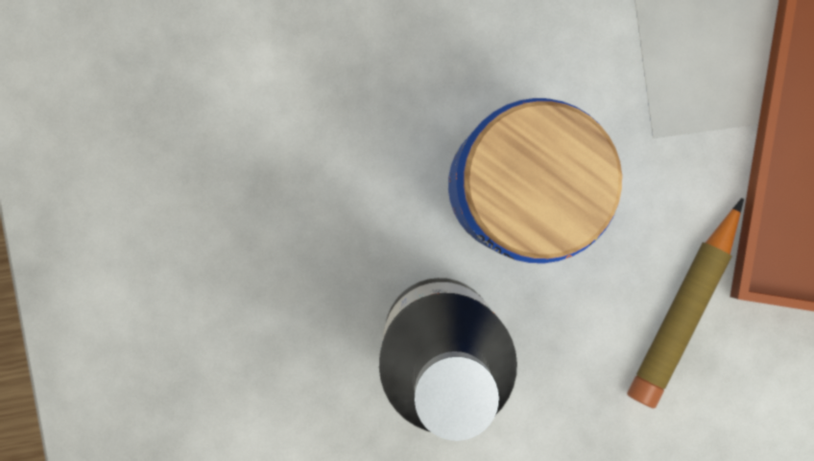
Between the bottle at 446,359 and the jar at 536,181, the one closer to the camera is the bottle.
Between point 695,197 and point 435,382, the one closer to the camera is point 435,382.
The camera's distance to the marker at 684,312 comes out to 657 millimetres.
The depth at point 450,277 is 674 millimetres.
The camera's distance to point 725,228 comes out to 660 millimetres.
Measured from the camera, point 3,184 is 673 millimetres away.
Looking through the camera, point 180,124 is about 672 millimetres away.
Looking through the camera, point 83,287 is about 674 millimetres away.
